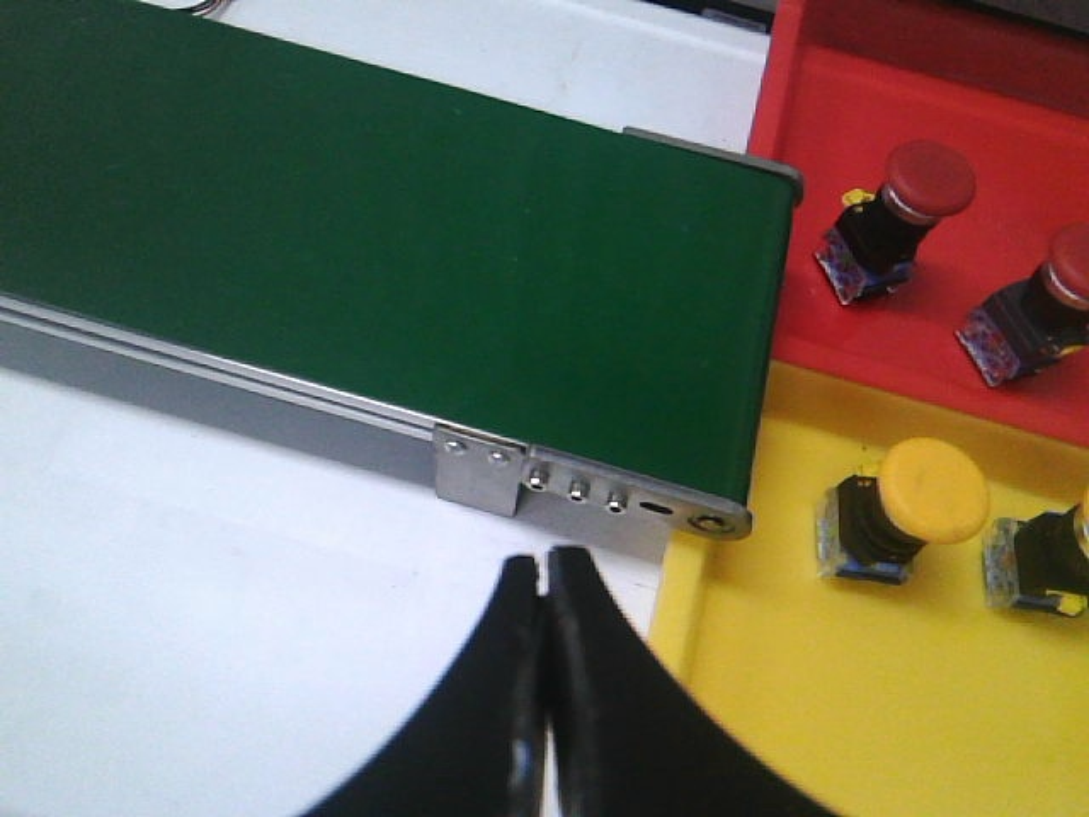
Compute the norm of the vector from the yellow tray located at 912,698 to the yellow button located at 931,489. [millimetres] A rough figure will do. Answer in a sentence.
It's about 94 millimeters.
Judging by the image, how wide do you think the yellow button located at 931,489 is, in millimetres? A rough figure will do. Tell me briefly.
Something like 36 millimeters.
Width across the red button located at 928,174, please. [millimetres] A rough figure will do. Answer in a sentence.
That'd be about 36 millimeters.
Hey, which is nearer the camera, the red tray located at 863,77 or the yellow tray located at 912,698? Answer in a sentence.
The yellow tray is closest.
